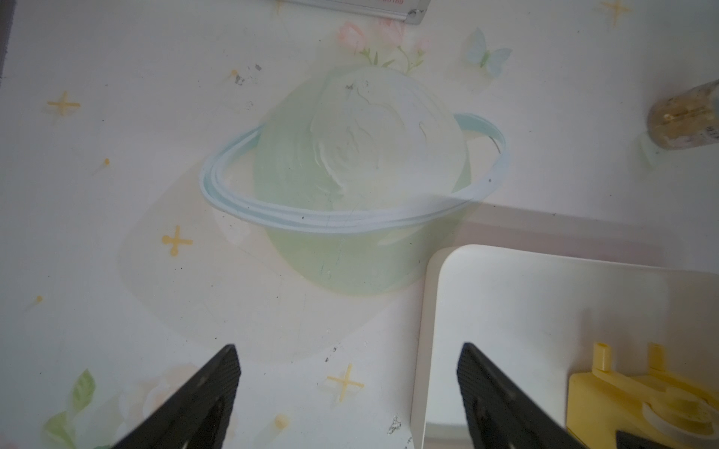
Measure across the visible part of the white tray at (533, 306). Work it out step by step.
Real size ≈ 14.6 cm
Edge pixels: (564, 257), (564, 420)
Apparent size = 420 − 257 = 163 px
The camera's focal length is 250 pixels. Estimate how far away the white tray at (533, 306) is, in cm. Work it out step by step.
Depth = focal length × real size / apparent size = 250 × 14.6 / 163 = 22.4 cm
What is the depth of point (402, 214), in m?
0.23
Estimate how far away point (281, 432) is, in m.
0.22
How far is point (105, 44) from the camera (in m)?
0.21
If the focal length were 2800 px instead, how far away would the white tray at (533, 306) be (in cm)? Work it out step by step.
Depth = focal length × real size / apparent size = 2800 × 14.6 / 163 = 250.8 cm
